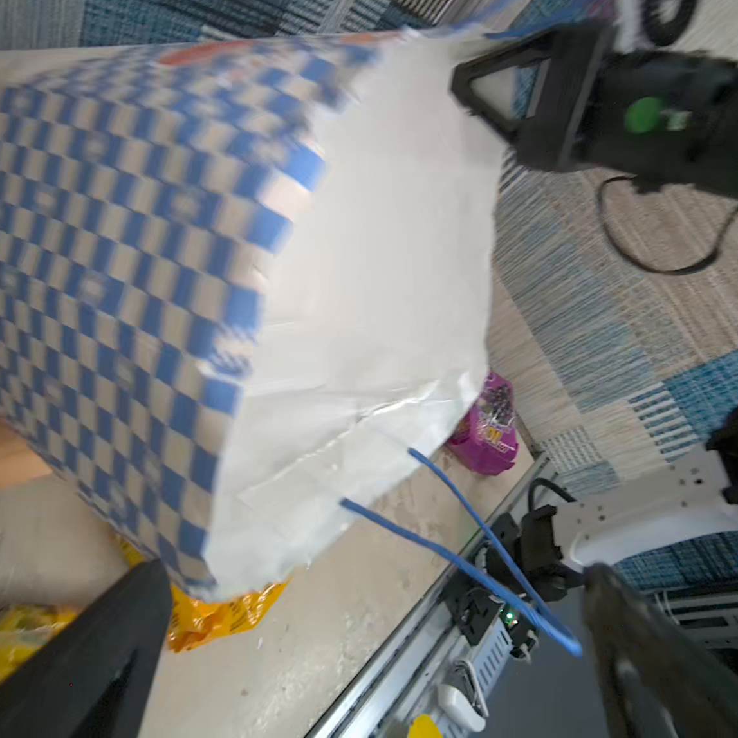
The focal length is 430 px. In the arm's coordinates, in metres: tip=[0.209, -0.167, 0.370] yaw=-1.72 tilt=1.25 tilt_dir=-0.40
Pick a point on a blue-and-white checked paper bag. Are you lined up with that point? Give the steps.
Blue-and-white checked paper bag: pixel (111, 230)
Spot straight below the gripper: (74, 691)
Error right in the image ≈ -0.079 m (measured parallel to the ground, though from here the point appears right of the landing spot)
Error up in the image ≈ 0.106 m
Image right, in the arm's axes = (cos(yaw), sin(yaw)) = (cos(-1.72), sin(-1.72)) = (-0.149, -0.989)
Image up, in the arm's axes = (-sin(yaw), cos(yaw)) = (0.989, -0.149)
Move = error right × image right + error up × image up = -0.079 × (-0.149, -0.989) + 0.106 × (0.989, -0.149) = (0.117, 0.062) m
Goal = tip + move = (0.209, -0.167) + (0.117, 0.062) = (0.326, -0.105) m
Distance to move = √(0.117² + 0.062²) = 0.132 m
Lined up (within 0.02 m)? 0.132 ≥ 0.02, so no
